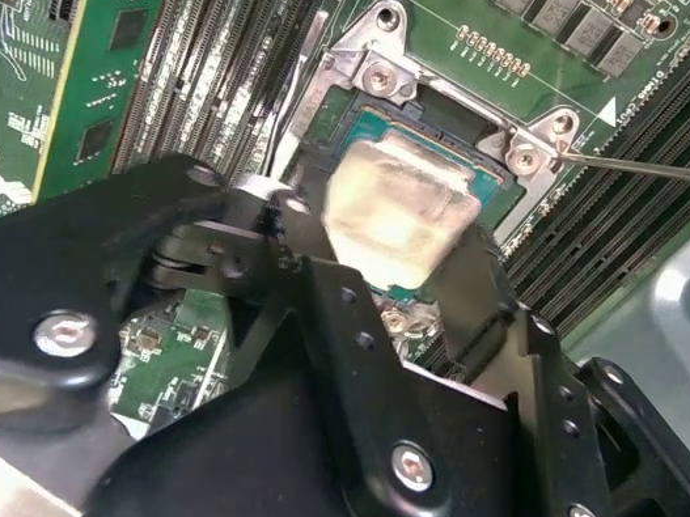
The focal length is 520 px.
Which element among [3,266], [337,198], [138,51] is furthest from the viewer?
[337,198]

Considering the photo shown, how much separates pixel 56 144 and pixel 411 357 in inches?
5.35

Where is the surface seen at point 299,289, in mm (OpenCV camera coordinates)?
(-8, 5, 91)

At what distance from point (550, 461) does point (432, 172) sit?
85 millimetres

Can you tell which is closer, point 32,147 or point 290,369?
point 290,369

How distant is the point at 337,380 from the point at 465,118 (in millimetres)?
93

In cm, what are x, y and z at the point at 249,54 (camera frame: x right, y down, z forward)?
(-2.4, -5.2, 13.1)

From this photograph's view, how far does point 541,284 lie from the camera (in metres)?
0.173

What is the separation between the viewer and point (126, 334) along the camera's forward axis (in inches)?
7.61

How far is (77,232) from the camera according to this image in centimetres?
7.6

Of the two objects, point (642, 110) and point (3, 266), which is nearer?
point (3, 266)

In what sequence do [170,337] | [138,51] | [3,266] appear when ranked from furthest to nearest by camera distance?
[170,337] > [138,51] > [3,266]

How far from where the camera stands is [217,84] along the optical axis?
136 millimetres

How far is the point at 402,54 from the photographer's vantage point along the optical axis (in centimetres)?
12.9

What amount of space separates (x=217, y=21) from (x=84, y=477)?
0.354ft

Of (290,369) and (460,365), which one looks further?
(460,365)

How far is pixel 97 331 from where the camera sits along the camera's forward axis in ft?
0.206

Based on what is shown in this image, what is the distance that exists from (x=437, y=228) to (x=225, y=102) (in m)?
0.068

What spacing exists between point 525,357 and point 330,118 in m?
0.080

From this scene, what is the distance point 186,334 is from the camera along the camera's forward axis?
19.3 centimetres

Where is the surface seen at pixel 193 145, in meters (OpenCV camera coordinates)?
(-0.043, -0.032, 0.146)

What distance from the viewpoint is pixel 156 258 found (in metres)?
0.098

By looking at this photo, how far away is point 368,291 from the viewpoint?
9.2cm
